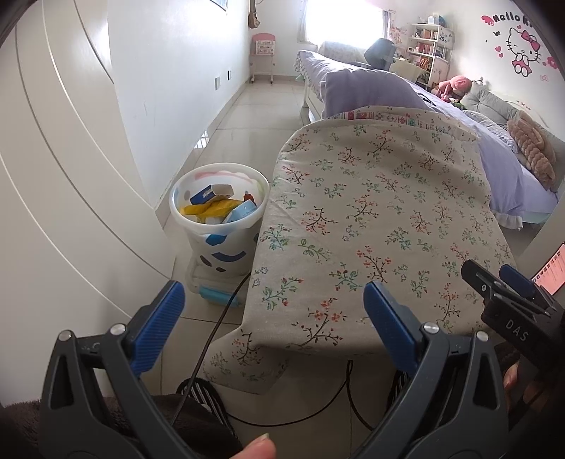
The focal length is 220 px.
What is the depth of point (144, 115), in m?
0.519
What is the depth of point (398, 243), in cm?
29.8
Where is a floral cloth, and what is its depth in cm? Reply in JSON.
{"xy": [379, 193], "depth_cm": 37.9}
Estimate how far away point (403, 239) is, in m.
0.303
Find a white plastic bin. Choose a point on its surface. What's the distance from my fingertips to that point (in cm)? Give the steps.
Where the fingertips would meet: at (273, 279), depth ≈ 13.1 cm
White plastic bin: at (224, 247), depth ≈ 37.3 cm
Forward = object depth − fingertip depth = 37.3 − 13.1 = 24.2 cm
Right of the fingertips ≈ -8.6 cm
Down from the fingertips ≈ 0.9 cm
Total distance = √(forward² + right² + down²) = √(24.2² + (-8.6)² + 0.9²) = 25.7 cm
